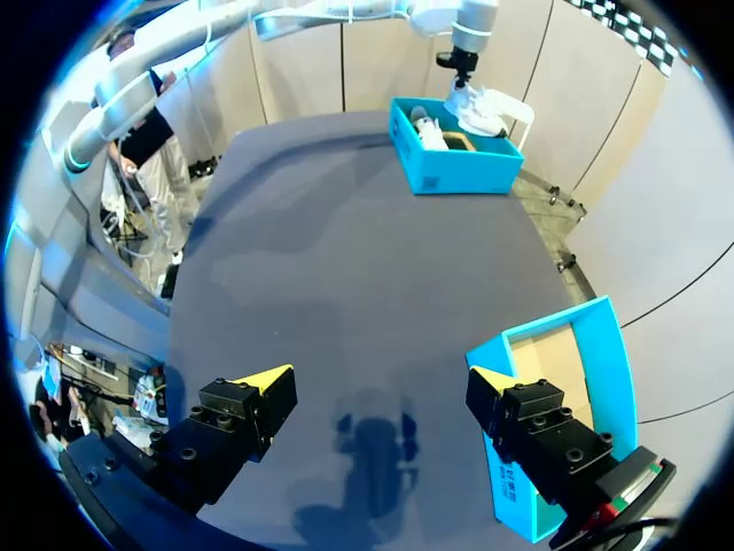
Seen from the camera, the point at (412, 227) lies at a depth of 54cm.
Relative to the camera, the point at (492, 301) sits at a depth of 47cm.
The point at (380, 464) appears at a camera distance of 32cm.
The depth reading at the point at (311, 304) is 45cm.
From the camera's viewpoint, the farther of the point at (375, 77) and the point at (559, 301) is the point at (375, 77).
